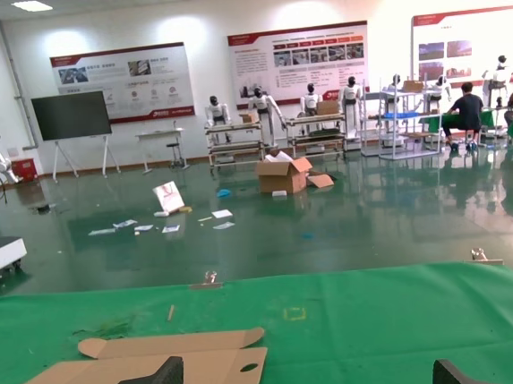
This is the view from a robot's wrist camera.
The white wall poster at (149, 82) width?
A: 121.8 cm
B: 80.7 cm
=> A
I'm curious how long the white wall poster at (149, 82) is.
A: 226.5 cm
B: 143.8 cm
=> A
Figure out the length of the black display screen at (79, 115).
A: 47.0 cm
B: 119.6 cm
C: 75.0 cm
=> B
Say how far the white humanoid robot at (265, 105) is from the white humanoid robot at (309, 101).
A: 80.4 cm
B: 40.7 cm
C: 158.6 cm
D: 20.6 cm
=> A
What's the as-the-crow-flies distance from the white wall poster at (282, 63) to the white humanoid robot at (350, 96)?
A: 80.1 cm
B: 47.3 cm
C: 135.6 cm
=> C
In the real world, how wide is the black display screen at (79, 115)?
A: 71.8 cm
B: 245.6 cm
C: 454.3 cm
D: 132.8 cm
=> A
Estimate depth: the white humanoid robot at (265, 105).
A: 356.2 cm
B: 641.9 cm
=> B
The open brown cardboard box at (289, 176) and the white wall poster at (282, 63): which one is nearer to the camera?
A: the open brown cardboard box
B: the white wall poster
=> A
